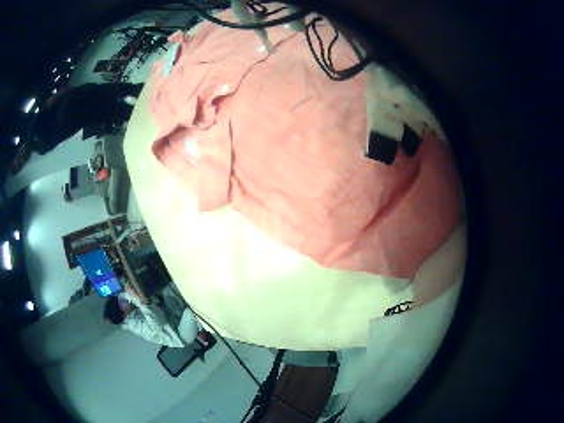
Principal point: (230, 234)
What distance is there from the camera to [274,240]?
0.145 meters

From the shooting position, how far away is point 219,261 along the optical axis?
21.3 centimetres

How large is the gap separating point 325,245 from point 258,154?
109mm

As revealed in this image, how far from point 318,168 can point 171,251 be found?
0.327m

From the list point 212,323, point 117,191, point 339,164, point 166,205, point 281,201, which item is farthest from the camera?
point 117,191

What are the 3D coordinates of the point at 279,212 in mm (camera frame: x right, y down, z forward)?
(48, -22, 124)

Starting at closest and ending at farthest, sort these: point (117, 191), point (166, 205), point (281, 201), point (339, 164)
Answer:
point (339, 164) < point (281, 201) < point (166, 205) < point (117, 191)

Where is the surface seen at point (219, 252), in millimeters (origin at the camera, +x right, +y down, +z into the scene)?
(-18, 29, 206)

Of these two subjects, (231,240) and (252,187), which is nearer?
(252,187)

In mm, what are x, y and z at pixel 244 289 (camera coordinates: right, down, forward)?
(21, 89, 201)

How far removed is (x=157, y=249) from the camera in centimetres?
37.4

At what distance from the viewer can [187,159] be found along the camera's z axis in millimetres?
182

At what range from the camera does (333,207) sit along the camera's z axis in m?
0.091

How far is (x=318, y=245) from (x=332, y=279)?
5.2cm

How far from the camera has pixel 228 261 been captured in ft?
0.657

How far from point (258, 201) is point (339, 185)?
0.255ft

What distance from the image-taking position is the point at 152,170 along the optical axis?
256 mm

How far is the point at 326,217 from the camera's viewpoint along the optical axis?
0.317ft

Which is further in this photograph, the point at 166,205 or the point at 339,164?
the point at 166,205

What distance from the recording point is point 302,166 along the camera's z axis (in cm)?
10.2

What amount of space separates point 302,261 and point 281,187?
3.23 inches

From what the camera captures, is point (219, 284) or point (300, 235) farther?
point (219, 284)

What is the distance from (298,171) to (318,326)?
201 millimetres
